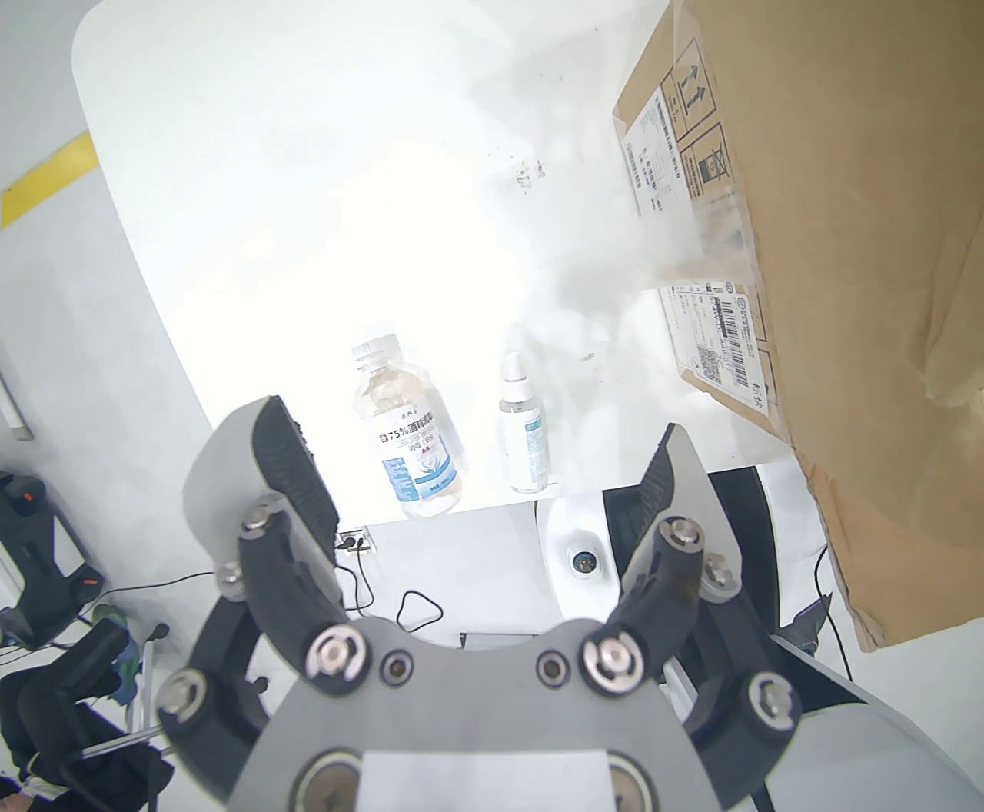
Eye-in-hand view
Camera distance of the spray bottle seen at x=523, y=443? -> Roughly 34.9 cm
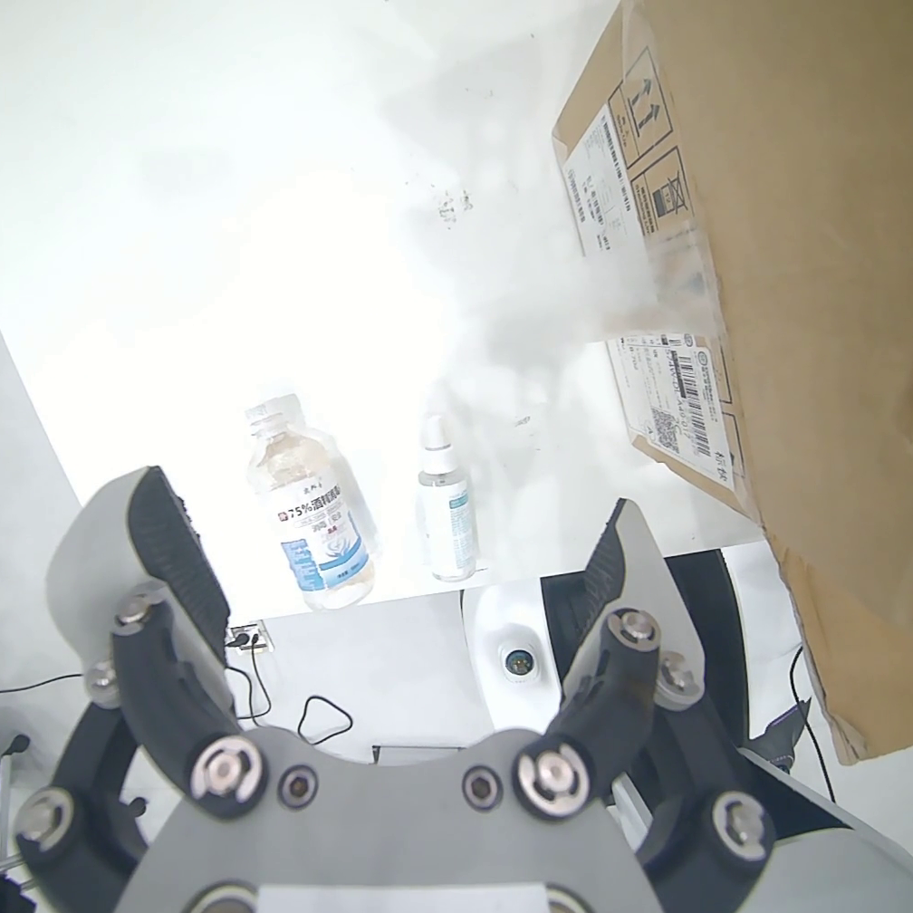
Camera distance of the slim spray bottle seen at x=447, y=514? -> Roughly 34.8 cm
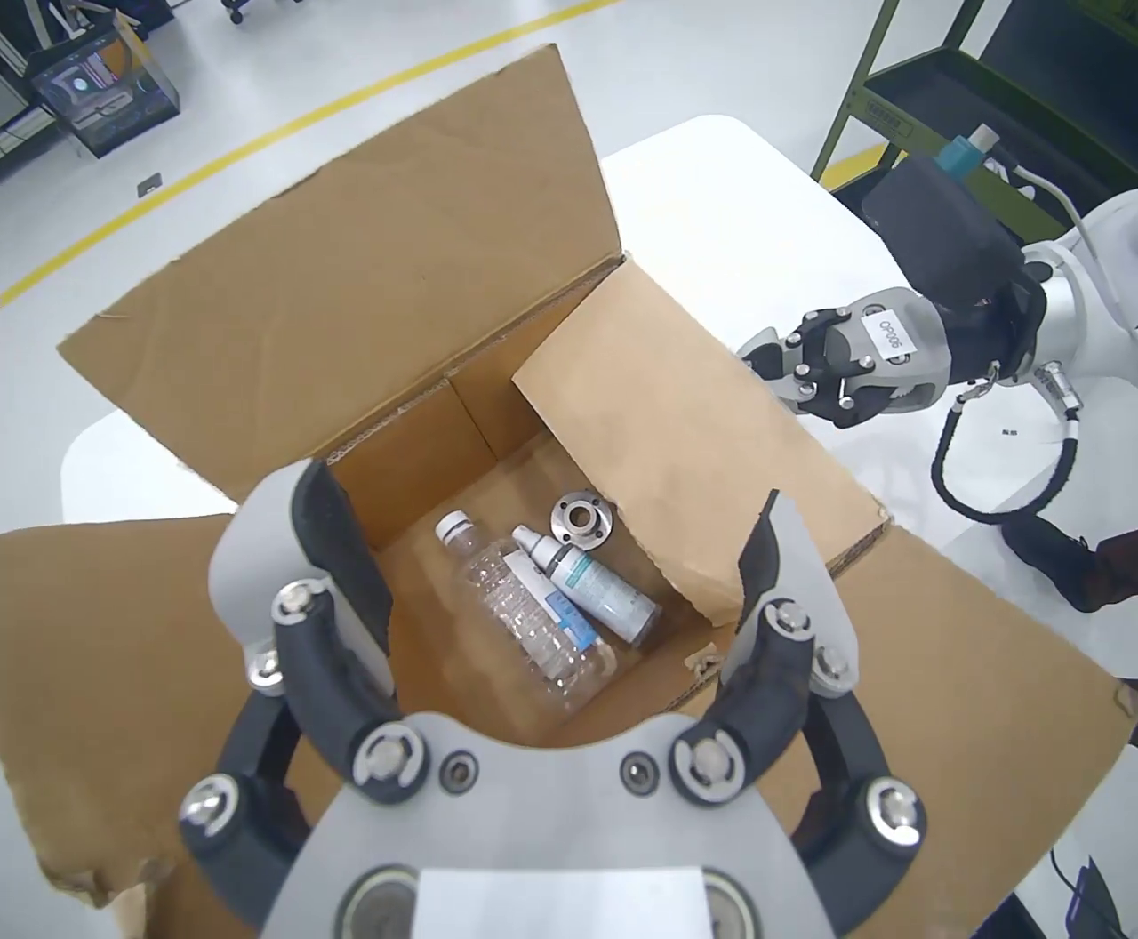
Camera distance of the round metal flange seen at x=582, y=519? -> Roughly 36.7 cm
